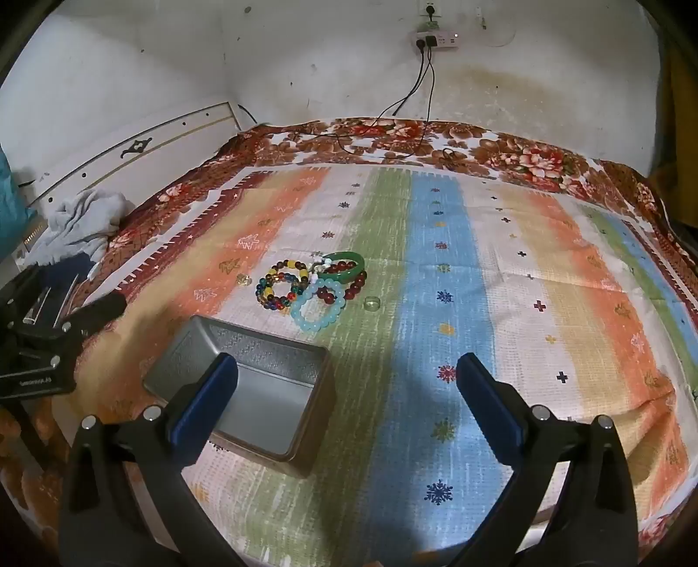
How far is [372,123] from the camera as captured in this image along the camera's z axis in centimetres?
95.9

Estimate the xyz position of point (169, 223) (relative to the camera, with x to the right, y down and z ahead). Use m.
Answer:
(-0.442, -0.146, 0.544)

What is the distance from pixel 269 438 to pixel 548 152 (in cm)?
111.1

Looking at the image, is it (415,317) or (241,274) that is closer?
(415,317)

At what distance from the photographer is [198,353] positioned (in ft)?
0.749

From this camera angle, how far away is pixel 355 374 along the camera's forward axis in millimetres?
254

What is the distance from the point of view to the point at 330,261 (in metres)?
0.375

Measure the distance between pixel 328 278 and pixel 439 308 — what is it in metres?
0.144

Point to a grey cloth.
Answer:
[83,218]

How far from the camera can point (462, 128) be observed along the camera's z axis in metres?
0.838

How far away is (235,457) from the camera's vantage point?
0.184m

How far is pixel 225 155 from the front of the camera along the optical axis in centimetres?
92.2

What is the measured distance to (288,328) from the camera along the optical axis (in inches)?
11.94

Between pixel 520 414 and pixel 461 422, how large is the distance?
0.559 feet

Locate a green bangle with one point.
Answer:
(347, 266)

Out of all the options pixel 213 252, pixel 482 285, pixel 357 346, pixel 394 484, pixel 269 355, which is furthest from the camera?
pixel 213 252

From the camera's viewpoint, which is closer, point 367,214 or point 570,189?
point 367,214

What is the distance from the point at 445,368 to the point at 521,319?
0.134m

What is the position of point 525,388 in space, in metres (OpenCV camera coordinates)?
(0.181, 0.110, 0.216)
